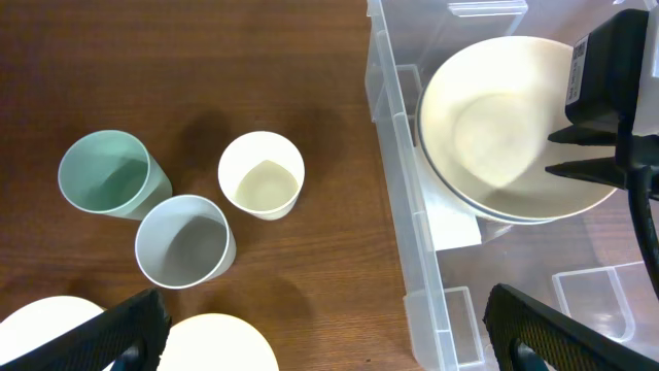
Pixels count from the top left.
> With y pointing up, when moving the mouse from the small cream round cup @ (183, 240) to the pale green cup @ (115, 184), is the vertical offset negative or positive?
Positive
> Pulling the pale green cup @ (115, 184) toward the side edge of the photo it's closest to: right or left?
Left
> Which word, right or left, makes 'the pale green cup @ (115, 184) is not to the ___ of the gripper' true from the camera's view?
Right
